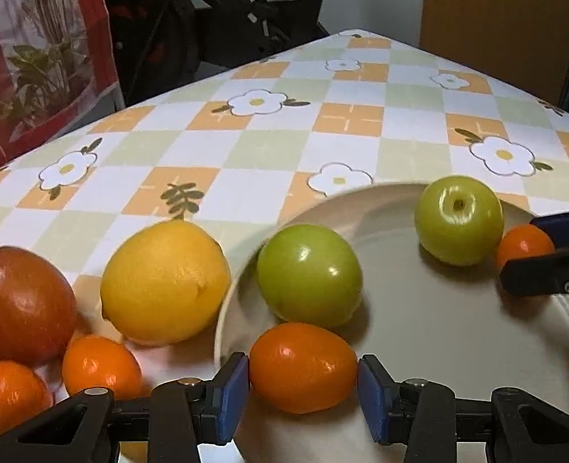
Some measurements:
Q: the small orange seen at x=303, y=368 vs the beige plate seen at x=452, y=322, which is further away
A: The beige plate
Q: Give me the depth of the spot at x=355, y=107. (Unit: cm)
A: Approximately 36.6 cm
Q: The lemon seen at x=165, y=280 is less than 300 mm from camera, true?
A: Yep
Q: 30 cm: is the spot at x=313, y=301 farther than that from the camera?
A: Nope
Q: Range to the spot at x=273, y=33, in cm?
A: Approximately 108.2 cm
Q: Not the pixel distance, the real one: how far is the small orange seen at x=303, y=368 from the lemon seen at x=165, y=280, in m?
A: Approximately 0.069 m
